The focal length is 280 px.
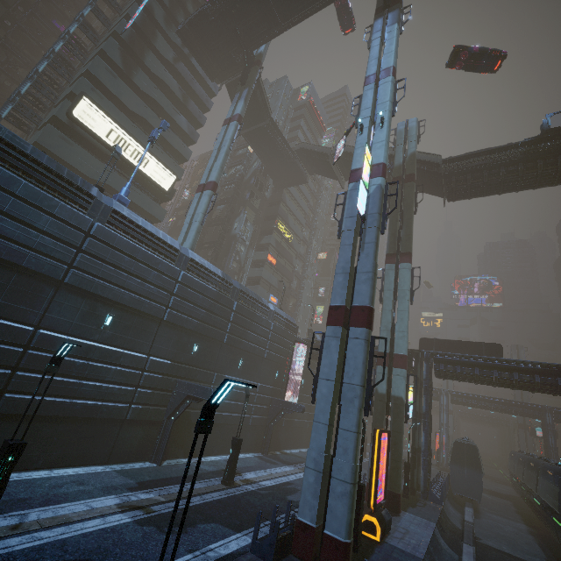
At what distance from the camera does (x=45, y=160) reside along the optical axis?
45.6ft

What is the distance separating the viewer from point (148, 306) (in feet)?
57.4

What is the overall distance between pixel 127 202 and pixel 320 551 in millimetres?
20312

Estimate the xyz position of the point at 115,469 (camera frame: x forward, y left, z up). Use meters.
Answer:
(15.06, 8.87, -10.14)

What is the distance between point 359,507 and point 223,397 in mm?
11474

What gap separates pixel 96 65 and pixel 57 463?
32.2 meters

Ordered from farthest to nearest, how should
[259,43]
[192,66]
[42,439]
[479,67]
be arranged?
[192,66] > [259,43] > [479,67] > [42,439]

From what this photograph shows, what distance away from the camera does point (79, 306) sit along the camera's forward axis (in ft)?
47.7

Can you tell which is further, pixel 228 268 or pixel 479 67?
pixel 228 268

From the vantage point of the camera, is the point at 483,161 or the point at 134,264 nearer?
the point at 134,264

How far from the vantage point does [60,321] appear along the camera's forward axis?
13867 millimetres

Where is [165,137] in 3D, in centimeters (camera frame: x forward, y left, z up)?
(3200, 1315, 1635)

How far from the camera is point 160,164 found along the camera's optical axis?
3056 cm

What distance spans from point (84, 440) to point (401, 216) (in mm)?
28696

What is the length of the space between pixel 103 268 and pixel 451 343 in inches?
1337

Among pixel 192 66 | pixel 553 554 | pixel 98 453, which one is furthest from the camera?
pixel 192 66

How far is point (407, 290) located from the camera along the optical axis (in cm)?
2344

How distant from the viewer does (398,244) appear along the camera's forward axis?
2542cm

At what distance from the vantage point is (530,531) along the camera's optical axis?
2520 centimetres

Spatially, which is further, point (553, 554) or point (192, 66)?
point (192, 66)

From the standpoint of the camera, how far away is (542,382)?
22.5 m

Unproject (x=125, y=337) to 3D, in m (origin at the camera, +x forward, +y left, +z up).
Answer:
(16.48, 9.09, -3.37)

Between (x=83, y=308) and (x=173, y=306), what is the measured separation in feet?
17.2
